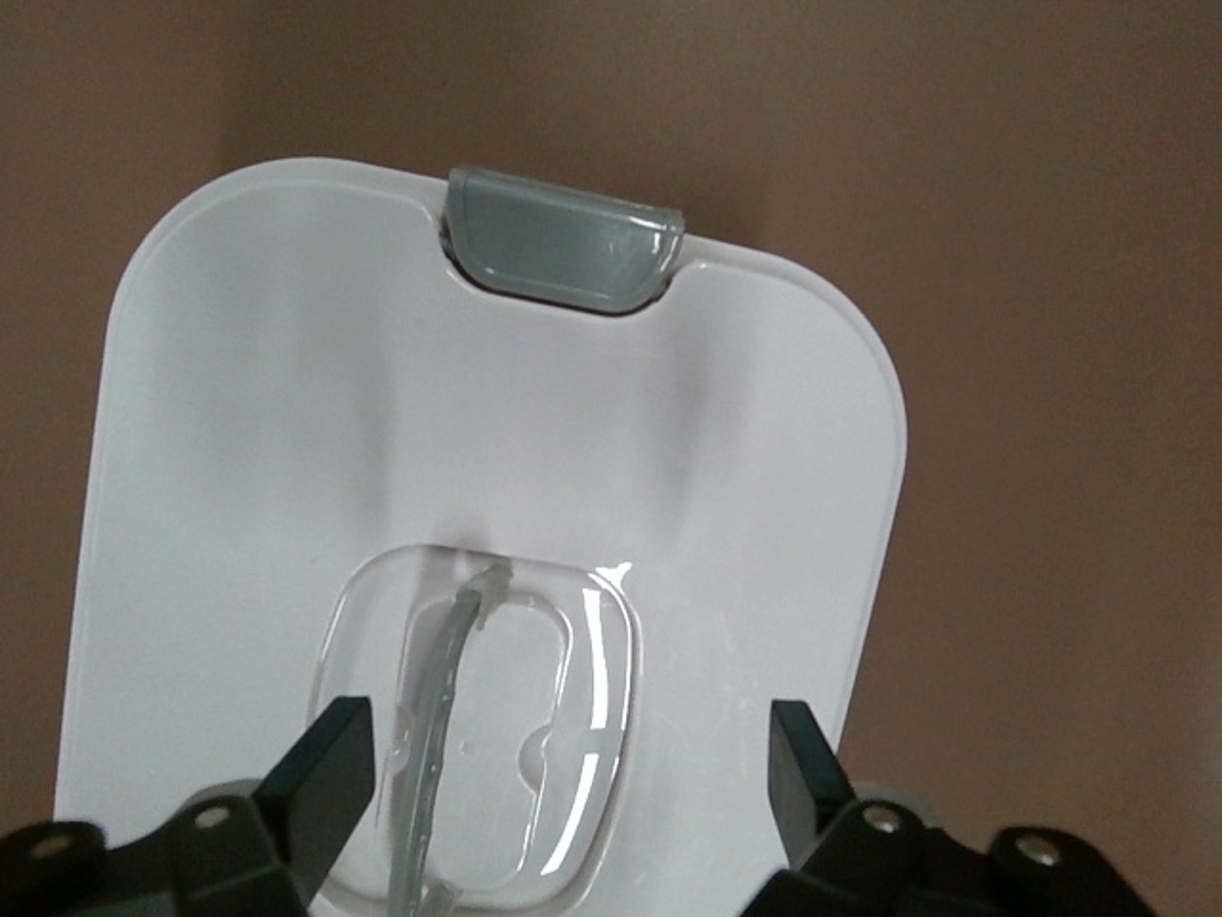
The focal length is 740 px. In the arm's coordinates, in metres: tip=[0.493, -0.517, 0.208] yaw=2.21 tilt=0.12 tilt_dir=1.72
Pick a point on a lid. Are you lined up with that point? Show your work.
Lid: pixel (346, 428)
Going straight down, the gripper lands at: (561, 642)
Error right in the picture ≈ -0.057 m
Error up in the picture ≈ 0.067 m
Picture right, in the arm's axes = (cos(yaw), sin(yaw)) = (cos(2.21), sin(2.21)) = (-0.597, 0.803)
Picture up, in the arm's axes = (-sin(yaw), cos(yaw)) = (-0.803, -0.597)
Move = error right * picture right + error up * picture up = -0.057 * (-0.597, 0.803) + 0.067 * (-0.803, -0.597) = (-0.020, -0.086) m
Target = tip + move = (0.493, -0.517) + (-0.020, -0.086) = (0.473, -0.603) m
Length of the move = sqrt((-0.020)^2 + (-0.086)^2) = 0.088 m
Lined up (within 0.02 m)? 0.088 >= 0.02, so no
